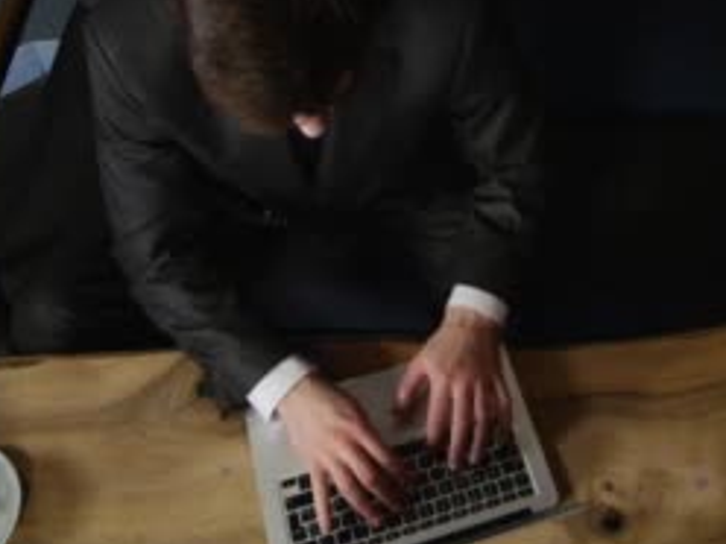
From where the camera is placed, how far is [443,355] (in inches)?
46.2

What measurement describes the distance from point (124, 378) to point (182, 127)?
33cm

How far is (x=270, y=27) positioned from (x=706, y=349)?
654mm

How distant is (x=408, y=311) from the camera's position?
1.62 metres

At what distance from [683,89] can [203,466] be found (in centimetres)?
116

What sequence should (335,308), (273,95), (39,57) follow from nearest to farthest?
(273,95) < (335,308) < (39,57)

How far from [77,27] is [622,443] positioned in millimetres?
1537

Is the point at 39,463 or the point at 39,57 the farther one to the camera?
the point at 39,57

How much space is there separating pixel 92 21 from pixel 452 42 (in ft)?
1.51

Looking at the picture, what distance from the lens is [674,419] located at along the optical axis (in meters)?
1.14

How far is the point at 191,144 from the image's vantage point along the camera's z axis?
1371 millimetres

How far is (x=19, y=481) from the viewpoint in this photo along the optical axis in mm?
1188

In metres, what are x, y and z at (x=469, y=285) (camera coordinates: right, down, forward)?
(0.14, 0.02, 1.31)

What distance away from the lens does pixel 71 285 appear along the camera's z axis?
1.70 metres

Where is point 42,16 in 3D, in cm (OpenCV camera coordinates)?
(-77, -63, 253)

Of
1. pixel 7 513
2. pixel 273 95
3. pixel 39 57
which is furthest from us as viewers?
pixel 39 57

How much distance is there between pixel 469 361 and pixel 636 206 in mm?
719

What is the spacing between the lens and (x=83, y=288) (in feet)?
5.60

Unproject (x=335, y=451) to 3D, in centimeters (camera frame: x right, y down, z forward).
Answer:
(-3, 20, 112)

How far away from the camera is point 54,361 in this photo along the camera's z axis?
129 centimetres

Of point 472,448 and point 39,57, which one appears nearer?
point 472,448

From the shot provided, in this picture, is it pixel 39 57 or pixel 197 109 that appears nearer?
pixel 197 109

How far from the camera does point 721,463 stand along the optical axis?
111cm
